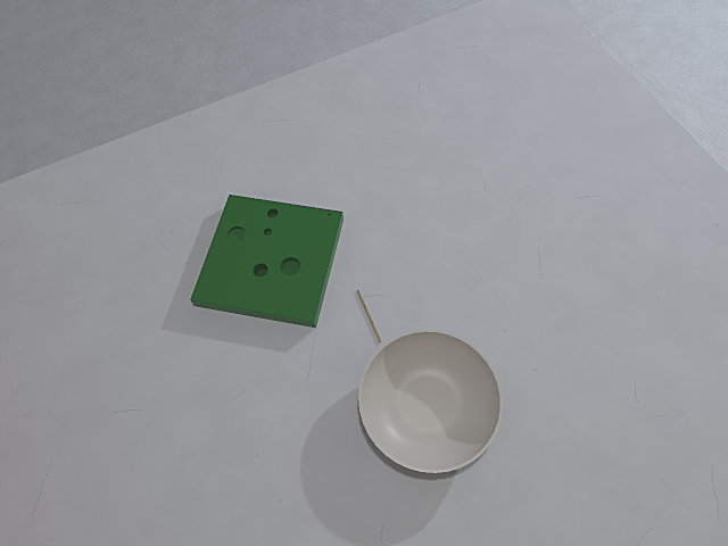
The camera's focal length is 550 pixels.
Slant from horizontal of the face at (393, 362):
41°
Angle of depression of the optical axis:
64°
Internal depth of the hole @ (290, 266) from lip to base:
10 millimetres
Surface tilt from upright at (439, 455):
51°
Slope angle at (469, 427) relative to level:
31°
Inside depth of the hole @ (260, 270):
17 millimetres
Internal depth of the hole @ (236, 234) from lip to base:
5 millimetres
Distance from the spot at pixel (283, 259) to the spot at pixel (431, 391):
248 millimetres
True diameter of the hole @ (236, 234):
25 millimetres
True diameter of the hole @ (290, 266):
26 millimetres
